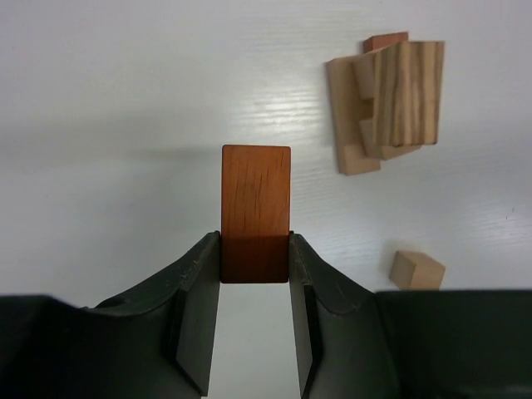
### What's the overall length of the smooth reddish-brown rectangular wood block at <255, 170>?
I'd put the smooth reddish-brown rectangular wood block at <255, 170> at 59 millimetres.

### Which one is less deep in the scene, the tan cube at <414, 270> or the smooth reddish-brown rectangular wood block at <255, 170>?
Should be the smooth reddish-brown rectangular wood block.

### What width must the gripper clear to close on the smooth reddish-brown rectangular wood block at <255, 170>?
Just about 28 millimetres.

